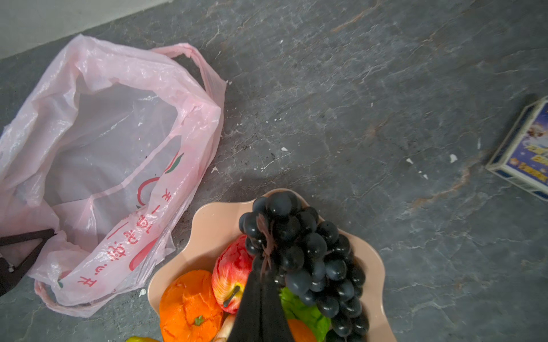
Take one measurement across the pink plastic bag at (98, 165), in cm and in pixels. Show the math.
Real size: about 36.2 cm
Opposite edges: (42, 299), (148, 50)
Size in pixels = sqrt((148 - 42)^2 + (299 - 50)^2) = 271 px
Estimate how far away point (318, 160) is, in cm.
26.9
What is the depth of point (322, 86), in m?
0.290
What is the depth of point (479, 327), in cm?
19.9
